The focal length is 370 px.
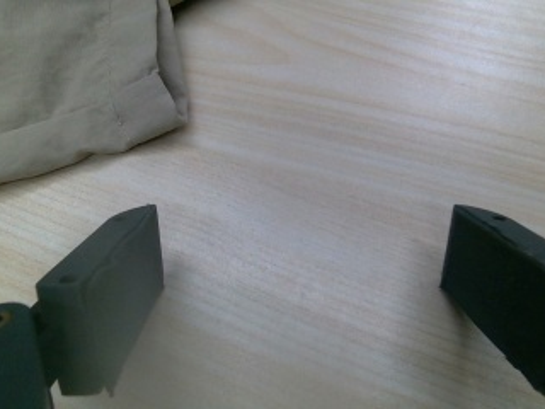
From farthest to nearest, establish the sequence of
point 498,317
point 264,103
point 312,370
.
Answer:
point 264,103 > point 312,370 > point 498,317

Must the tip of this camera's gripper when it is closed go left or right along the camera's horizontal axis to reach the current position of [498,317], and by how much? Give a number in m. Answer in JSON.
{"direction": "right", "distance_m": 0.039}

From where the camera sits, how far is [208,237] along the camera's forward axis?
0.128 m

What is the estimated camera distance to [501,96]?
146 millimetres

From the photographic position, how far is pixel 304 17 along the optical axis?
6.75 inches

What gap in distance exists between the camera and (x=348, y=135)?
0.144m

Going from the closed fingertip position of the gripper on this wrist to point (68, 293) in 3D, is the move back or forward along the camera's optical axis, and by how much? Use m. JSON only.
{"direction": "back", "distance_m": 0.049}

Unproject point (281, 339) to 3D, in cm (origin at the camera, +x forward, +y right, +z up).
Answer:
(11.3, 0.3, -4.1)

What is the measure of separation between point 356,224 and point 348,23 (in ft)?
0.316

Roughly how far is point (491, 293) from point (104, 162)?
0.442ft

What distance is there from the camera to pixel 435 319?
0.375 ft

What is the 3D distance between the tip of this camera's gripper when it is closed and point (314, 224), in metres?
0.018

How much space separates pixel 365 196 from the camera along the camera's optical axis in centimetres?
13.3

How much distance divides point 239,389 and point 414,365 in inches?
2.05

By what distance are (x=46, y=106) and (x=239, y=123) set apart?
0.264 feet

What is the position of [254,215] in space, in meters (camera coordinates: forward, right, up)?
(0.131, -0.006, -0.004)

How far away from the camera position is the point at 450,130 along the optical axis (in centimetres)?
14.1

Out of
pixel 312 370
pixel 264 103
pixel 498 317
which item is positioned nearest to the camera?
pixel 498 317

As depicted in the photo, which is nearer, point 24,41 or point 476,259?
point 476,259

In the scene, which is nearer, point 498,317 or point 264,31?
point 498,317

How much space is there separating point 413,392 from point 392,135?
88 millimetres

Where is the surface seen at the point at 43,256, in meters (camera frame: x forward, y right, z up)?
(0.128, -0.080, -0.018)

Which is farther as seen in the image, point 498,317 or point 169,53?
point 169,53

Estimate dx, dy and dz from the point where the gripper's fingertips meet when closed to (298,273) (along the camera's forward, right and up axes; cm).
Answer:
(0.9, 0.1, -1.6)

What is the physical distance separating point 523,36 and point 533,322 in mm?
142

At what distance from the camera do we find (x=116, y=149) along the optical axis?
0.143 m

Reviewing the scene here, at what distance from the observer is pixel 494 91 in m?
0.147
